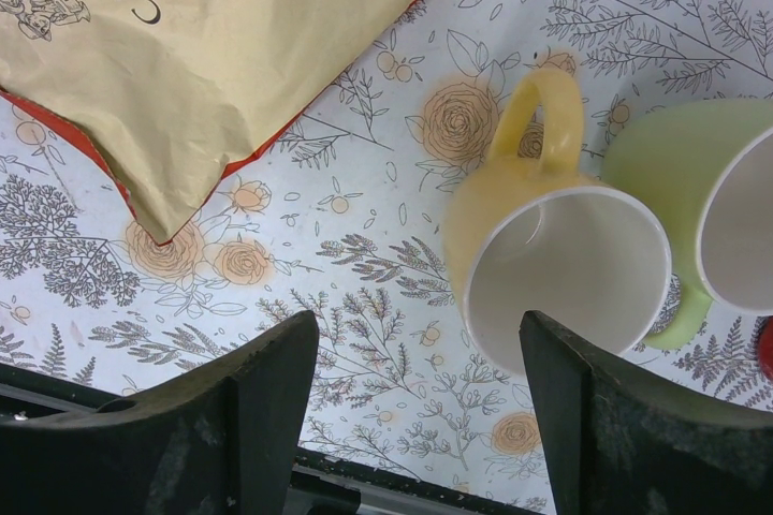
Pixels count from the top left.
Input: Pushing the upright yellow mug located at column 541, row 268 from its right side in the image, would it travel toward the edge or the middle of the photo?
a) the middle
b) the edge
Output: a)
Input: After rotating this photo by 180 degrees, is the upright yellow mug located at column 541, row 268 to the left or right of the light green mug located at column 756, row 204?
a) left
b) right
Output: b)
